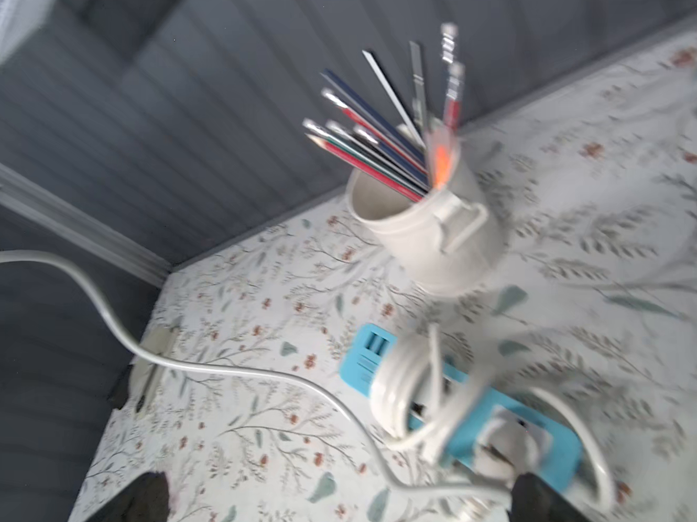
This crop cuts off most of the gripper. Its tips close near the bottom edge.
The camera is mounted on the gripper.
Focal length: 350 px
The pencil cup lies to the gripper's right.
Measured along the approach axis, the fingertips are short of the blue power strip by 16.9 centimetres.
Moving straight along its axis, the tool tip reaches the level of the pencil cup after 18.2 centimetres.
